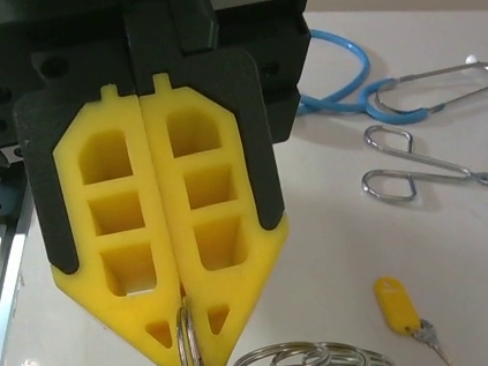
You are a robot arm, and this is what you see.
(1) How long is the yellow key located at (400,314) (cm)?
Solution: Looks like 4.6 centimeters.
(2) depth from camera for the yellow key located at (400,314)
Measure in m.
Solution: Maybe 0.315 meters.
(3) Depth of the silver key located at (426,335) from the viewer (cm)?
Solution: That's 30.9 centimeters.
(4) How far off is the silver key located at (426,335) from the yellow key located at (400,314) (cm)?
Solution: roughly 2.1 centimeters
